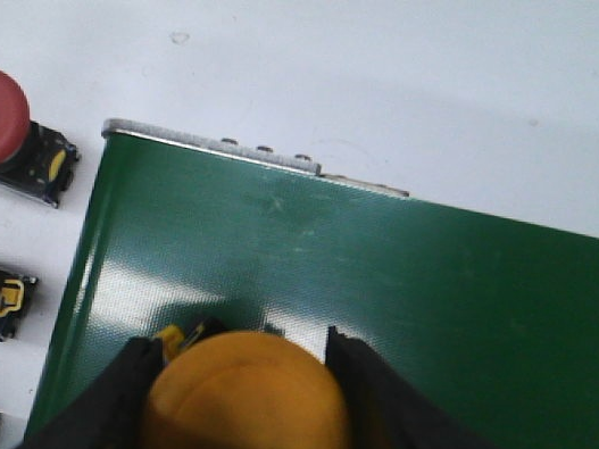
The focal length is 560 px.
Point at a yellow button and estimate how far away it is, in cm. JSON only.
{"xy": [246, 439], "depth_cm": 9.7}
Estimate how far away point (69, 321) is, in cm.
19.1
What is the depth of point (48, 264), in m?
0.260
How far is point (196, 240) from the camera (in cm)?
19.5
